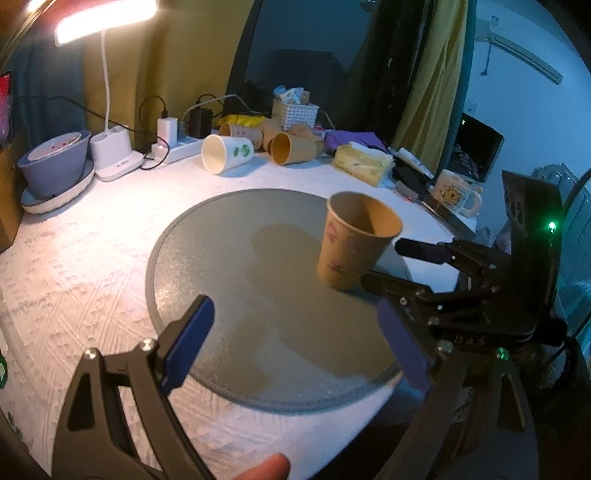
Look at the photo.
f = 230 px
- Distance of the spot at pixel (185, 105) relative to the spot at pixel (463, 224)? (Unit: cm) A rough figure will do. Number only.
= 68
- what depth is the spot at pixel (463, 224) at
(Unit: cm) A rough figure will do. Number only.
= 41
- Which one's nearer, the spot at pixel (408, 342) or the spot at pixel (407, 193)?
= spot at pixel (408, 342)
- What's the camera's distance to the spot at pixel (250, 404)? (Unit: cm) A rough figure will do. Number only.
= 13
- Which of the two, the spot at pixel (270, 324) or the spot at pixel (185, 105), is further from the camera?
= spot at pixel (185, 105)
